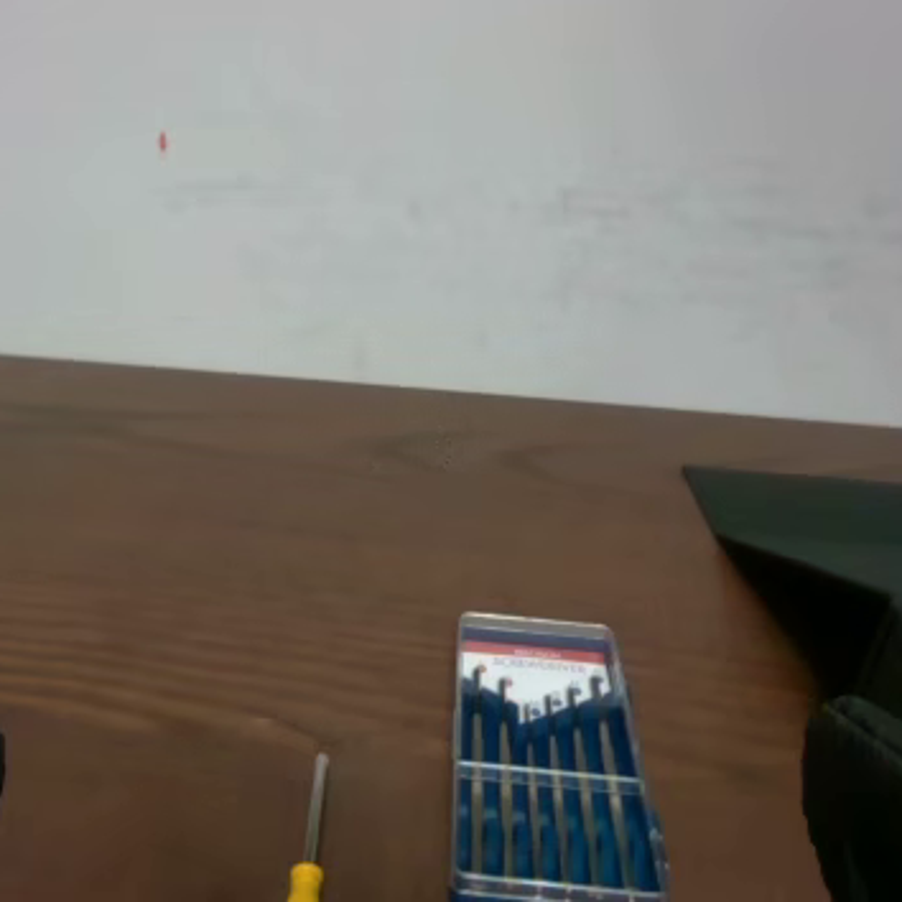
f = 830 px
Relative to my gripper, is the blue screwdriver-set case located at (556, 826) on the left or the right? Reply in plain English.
Confirmed: right.
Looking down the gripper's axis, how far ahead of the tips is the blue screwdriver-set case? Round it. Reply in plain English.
Around 12 centimeters forward.
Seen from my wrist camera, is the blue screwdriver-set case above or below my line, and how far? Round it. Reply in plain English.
Around 17 centimeters down, I think.
